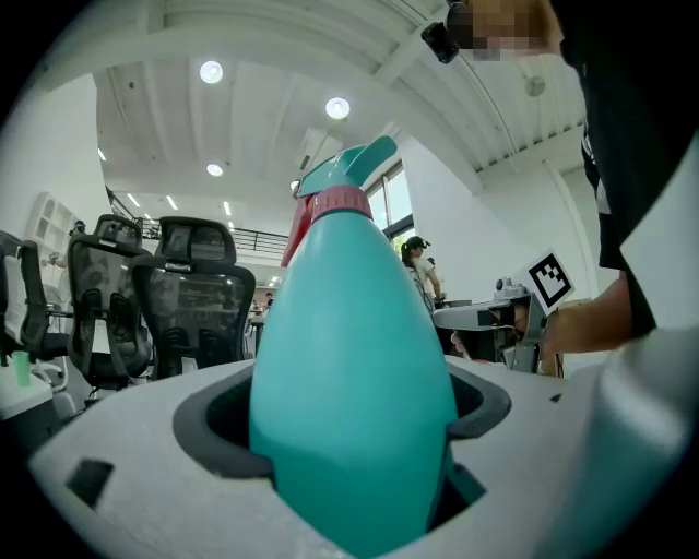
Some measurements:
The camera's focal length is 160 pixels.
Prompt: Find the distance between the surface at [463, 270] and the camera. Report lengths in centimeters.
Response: From the lens, the surface at [463, 270] is about 213.6 centimeters away.

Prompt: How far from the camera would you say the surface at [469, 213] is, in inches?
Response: In this image, the depth of the surface at [469, 213] is roughly 80.5 inches.

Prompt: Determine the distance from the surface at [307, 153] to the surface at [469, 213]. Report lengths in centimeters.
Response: The actual distance between the surface at [307, 153] and the surface at [469, 213] is close to 395.3 centimeters.

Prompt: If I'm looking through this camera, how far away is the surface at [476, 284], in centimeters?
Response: From the lens, the surface at [476, 284] is about 195.9 centimeters away.

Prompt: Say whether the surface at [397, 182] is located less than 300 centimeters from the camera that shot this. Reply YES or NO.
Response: NO

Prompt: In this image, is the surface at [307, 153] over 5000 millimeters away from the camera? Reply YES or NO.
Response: NO

